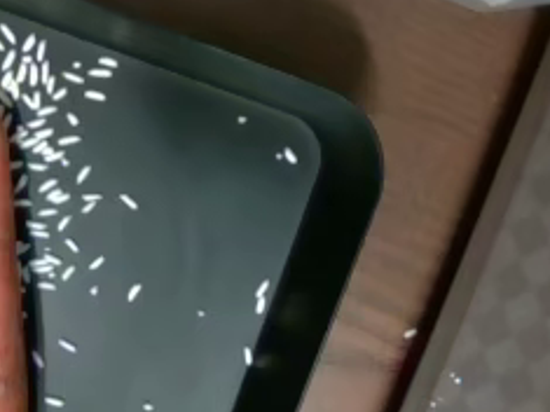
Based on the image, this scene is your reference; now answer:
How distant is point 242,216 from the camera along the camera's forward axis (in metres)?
0.254

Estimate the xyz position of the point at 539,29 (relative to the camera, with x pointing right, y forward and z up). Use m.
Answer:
(0.090, 0.261, 0.061)

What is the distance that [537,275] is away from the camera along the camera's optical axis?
10.68 inches

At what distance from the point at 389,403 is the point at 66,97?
15.4 cm

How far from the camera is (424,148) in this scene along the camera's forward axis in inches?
10.29

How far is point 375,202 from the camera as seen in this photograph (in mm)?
219

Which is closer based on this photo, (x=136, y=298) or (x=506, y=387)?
(x=136, y=298)

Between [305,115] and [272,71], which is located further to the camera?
[305,115]

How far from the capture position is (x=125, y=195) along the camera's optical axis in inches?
9.77

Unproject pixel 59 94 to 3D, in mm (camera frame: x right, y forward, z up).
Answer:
(-69, 241, 36)

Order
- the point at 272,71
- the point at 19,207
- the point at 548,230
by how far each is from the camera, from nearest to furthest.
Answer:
the point at 272,71
the point at 19,207
the point at 548,230

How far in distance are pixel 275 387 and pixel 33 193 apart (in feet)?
0.332

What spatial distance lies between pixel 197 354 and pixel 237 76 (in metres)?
0.094

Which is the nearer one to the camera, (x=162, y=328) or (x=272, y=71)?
(x=272, y=71)

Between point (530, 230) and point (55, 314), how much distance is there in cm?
16.5

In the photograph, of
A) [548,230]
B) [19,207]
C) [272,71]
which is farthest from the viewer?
[548,230]

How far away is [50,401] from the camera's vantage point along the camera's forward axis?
10.04 inches

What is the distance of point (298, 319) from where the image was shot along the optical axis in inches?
9.80

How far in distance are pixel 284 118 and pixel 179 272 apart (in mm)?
62

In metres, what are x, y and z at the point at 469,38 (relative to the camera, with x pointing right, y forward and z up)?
(0.066, 0.258, 0.057)

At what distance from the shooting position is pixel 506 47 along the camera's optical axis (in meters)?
0.260

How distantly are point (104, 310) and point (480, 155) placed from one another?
13.9 centimetres

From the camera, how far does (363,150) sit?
0.232 m
